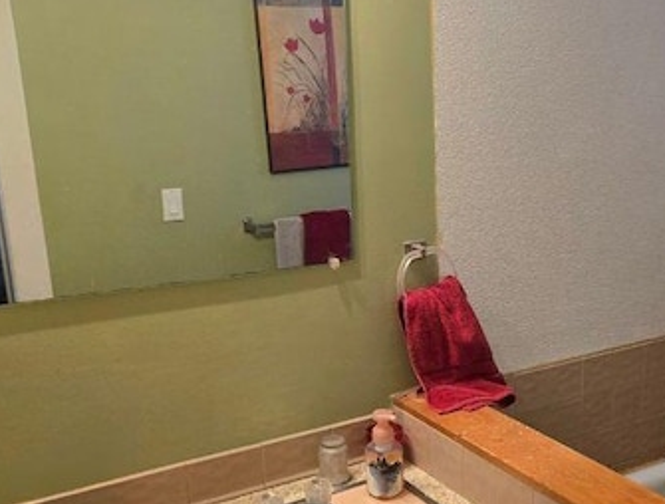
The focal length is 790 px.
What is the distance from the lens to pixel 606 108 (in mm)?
1782

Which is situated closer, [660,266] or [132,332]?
[132,332]

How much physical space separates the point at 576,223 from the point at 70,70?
3.55 ft

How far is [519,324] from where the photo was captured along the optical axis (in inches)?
67.9

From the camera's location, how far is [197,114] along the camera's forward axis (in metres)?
1.39

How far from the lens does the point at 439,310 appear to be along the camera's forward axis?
157 cm

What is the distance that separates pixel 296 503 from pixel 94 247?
0.56m

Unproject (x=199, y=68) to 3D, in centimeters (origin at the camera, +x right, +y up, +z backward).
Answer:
(-21, 30, -139)

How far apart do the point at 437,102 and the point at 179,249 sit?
58cm

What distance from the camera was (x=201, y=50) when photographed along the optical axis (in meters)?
1.39

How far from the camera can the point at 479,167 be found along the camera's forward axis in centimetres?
165

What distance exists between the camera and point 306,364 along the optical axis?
1534 millimetres

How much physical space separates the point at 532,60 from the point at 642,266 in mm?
593

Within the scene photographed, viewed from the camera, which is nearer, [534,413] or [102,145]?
[102,145]

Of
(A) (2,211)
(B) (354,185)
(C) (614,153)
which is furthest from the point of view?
(C) (614,153)

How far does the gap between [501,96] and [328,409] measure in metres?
0.74

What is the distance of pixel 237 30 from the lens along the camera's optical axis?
1411 mm

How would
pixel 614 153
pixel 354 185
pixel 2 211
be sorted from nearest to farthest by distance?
1. pixel 2 211
2. pixel 354 185
3. pixel 614 153

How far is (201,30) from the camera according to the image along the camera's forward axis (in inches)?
54.7

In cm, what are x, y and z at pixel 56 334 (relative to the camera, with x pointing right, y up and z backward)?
(-44, -14, -135)

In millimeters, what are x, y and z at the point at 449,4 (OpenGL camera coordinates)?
(232, 480, -1573)

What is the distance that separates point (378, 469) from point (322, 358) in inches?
9.6

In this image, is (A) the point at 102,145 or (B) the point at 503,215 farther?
(B) the point at 503,215
